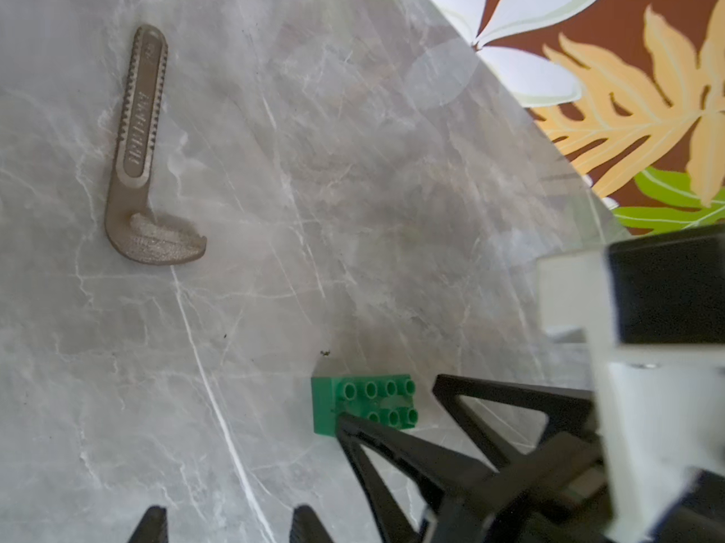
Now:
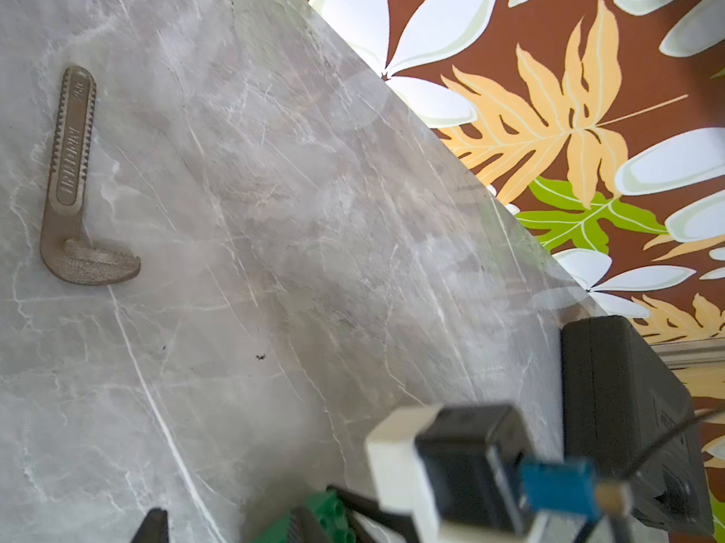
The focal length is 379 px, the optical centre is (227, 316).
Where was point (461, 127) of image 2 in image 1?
[560, 107]
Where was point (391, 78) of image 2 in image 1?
[482, 48]
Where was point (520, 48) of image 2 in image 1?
[651, 11]
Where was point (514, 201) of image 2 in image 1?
[612, 194]
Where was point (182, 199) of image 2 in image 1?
[251, 176]
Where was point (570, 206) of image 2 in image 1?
[684, 203]
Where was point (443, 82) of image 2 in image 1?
[545, 53]
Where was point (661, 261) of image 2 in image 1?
out of view
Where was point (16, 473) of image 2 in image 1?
[72, 457]
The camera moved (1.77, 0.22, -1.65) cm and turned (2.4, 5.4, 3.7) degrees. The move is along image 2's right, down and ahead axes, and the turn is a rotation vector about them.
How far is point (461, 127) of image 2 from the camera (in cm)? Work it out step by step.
Same point in image 1: (560, 107)
Lens distortion: small, but non-square pixels can throw off triangulation
Depth ≈ 45.6 cm
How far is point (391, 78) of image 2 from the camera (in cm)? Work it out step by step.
Same point in image 1: (482, 48)
Lens distortion: small, but non-square pixels can throw off triangulation
Depth ≈ 43.3 cm
